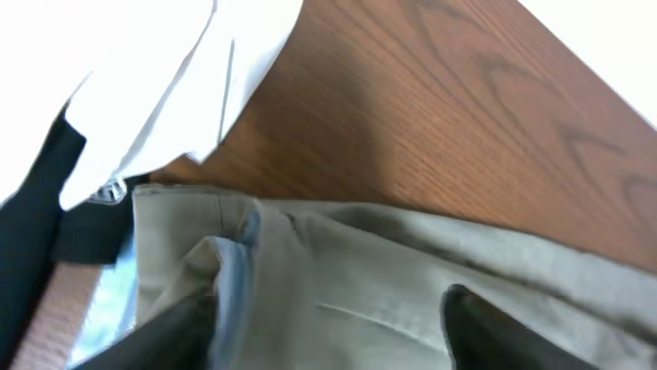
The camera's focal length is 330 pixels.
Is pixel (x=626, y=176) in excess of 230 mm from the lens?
yep
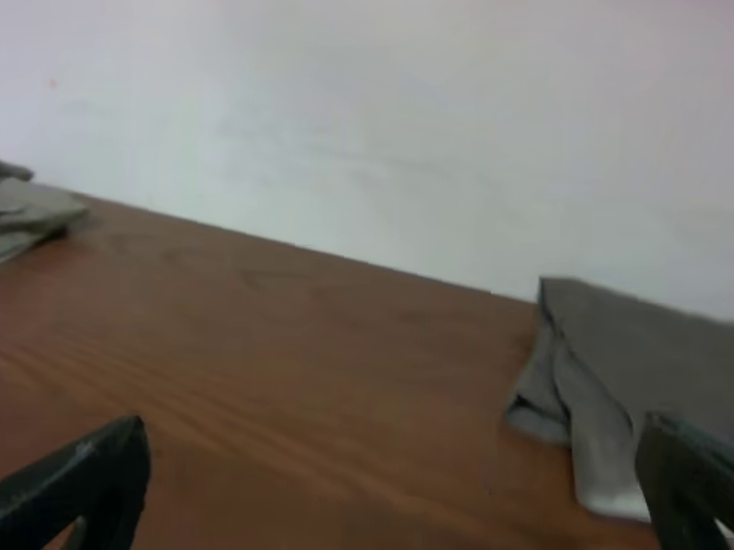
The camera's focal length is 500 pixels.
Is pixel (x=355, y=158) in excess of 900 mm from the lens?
nope
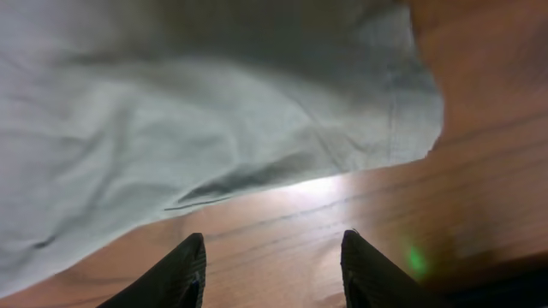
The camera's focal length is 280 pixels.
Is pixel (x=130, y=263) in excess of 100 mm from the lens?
yep
